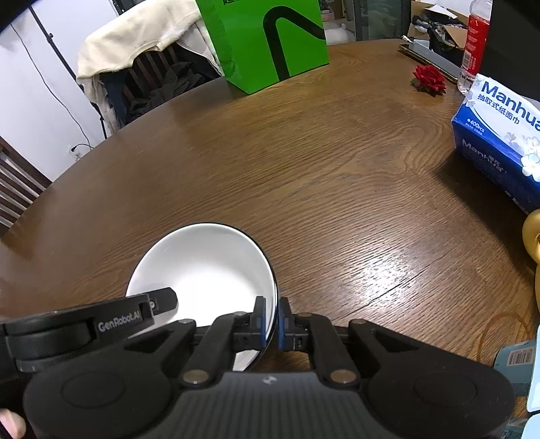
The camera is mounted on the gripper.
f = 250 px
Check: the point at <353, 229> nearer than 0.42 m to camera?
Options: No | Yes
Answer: Yes
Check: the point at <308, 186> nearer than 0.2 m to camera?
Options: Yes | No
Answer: No
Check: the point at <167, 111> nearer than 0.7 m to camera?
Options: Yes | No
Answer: Yes
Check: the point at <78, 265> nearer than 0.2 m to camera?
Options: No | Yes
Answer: No
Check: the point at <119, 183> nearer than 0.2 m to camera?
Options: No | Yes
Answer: No
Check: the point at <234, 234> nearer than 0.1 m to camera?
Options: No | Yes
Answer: No
